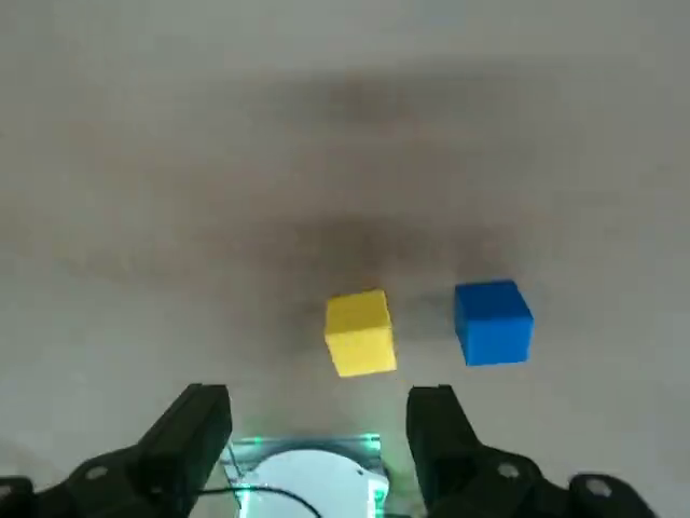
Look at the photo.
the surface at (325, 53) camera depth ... 26.4cm
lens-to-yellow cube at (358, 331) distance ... 32.5cm
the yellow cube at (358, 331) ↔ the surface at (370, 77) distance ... 18.3cm
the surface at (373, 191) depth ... 31.4cm
